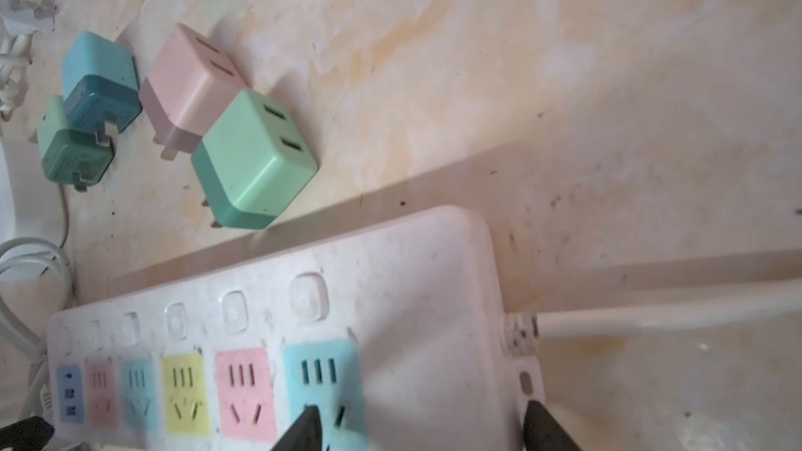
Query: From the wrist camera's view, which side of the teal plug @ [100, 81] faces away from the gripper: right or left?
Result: left
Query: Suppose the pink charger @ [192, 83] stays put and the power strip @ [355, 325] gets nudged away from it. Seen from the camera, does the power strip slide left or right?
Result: right
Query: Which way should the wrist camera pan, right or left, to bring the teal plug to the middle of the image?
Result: left
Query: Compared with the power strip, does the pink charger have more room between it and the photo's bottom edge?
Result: yes
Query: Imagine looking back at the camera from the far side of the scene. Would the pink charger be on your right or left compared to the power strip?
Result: right
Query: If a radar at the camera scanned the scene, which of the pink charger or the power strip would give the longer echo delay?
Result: the pink charger
